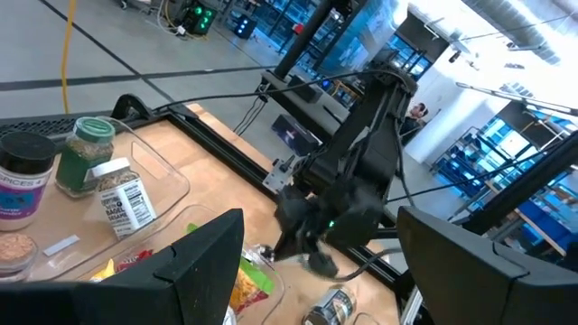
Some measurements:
[request] Length of the spice jar near (87,152) (longest side)? No need to be exact.
[reply] 4 in
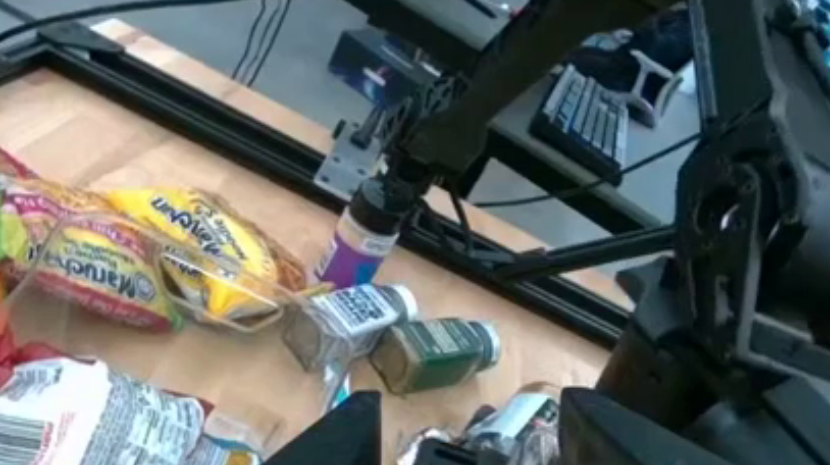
[request] Length of the dark-lidded spice bottle near (433,351) (longest side)? No need to be exact.
[reply] 4 in
